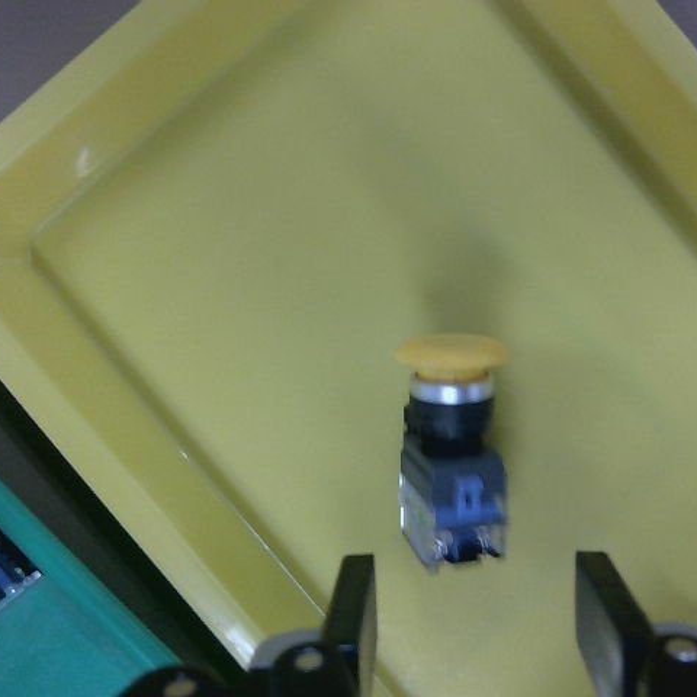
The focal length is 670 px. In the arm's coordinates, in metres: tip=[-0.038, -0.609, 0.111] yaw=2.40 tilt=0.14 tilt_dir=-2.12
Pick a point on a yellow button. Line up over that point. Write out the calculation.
Yellow button: pixel (450, 452)
Where the gripper would land: (466, 533)
Offset right in the picture ≈ -0.004 m
Offset up in the picture ≈ 0.027 m
Picture right, in the arm's axes = (cos(yaw), sin(yaw)) = (cos(2.40), sin(2.40)) = (-0.737, 0.675)
Picture up, in the arm's axes = (-sin(yaw), cos(yaw)) = (-0.675, -0.737)
Move = offset right × picture right + offset up × picture up = -0.004 × (-0.737, 0.675) + 0.027 × (-0.675, -0.737) = (-0.015, -0.023) m
New position = tip + move = (-0.038, -0.609) + (-0.015, -0.023) = (-0.053, -0.632) m
Length of the move = √((-0.015)² + (-0.023)²) = 0.027 m
Lined up before moving (within 0.02 m)? 0.027 ≥ 0.02, so no
